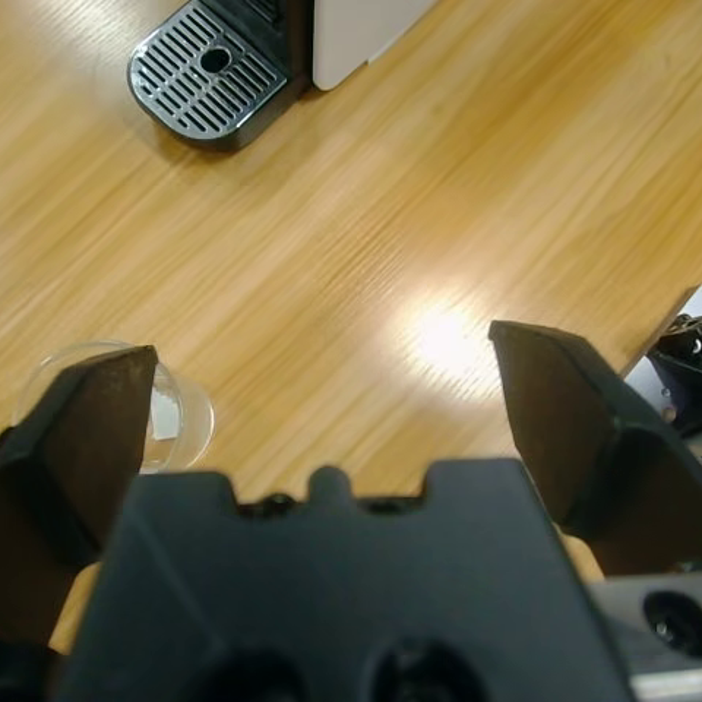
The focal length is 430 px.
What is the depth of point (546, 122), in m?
0.304
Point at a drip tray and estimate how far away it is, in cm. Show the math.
Position in the image: (198, 73)
Edges: (151, 37), (248, 119)
Apparent size = √((248 - 151)² + (119 - 37)²) = 127 px
Physical size ≈ 8.1 cm
Depth = focal length · physical size / apparent size = 430 · 8.1 / 127 = 27.4 cm
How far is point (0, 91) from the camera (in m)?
0.287
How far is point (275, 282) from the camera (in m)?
0.284
